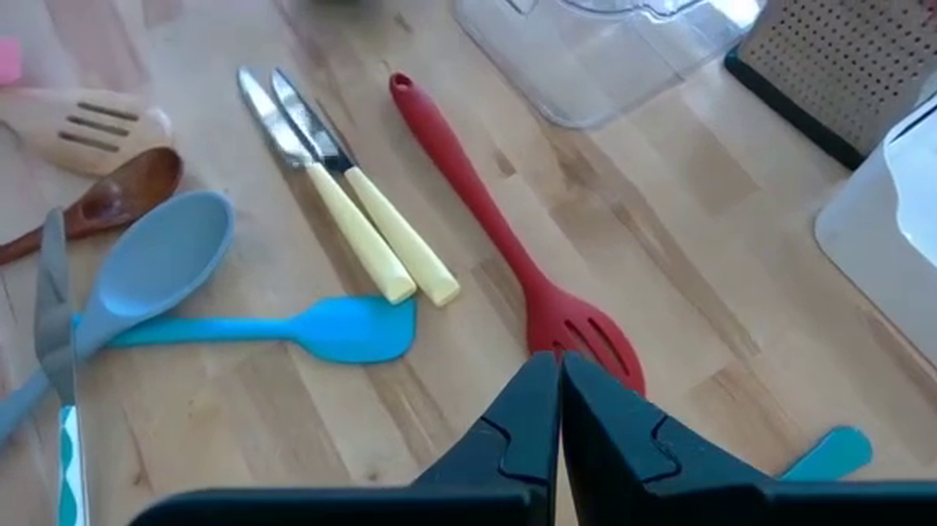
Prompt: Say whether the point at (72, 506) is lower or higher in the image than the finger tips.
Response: The point at (72, 506) is lower in the image.

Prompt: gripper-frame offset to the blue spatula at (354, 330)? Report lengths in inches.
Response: In the gripper's frame, the offset from the fingertips to the blue spatula at (354, 330) is 4.0 in to the left, 2.8 in down and 6.8 in forward.

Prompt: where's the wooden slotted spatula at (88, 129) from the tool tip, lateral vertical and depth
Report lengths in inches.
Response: Estimate: 11.3 in to the left, 1.3 in up and 9.9 in forward.

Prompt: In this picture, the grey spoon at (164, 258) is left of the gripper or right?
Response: I'd say left.

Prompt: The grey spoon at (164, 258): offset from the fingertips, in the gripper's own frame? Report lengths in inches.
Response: The hand-frame displacement from the fingertips to the grey spoon at (164, 258) is 8.2 in to the left, 1.3 in down and 7.2 in forward.

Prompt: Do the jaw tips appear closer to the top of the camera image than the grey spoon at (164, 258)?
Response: No.

